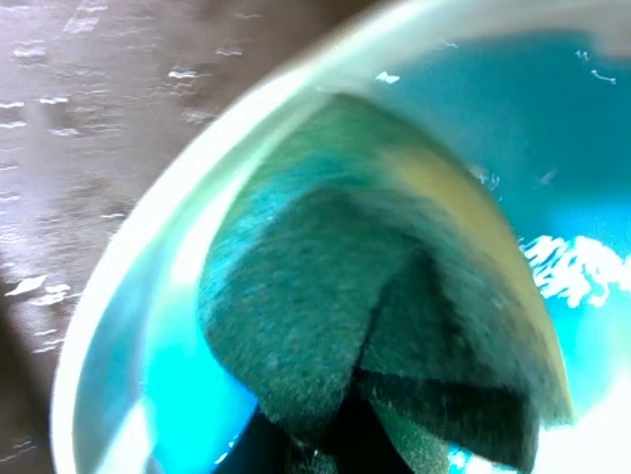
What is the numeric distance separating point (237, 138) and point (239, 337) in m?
0.034

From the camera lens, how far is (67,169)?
0.216 feet

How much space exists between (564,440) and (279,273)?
0.092 m

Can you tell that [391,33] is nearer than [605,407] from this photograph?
Yes

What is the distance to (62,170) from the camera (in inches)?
2.59

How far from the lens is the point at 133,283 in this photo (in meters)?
0.080

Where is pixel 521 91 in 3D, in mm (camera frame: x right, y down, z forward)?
(36, -26, 75)

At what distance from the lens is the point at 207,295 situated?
3.02 inches

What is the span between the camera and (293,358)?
0.074m

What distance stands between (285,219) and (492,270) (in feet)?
0.137

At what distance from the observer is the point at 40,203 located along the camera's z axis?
0.068 metres

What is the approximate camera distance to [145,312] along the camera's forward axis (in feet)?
0.272

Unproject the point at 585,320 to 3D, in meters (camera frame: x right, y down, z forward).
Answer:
(0.063, 0.020, 0.099)

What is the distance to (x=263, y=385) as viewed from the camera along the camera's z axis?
74 millimetres

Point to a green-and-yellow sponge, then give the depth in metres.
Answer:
(384, 331), 0.078 metres

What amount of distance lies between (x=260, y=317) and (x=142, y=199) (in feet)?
0.093

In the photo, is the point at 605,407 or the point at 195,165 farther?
the point at 605,407
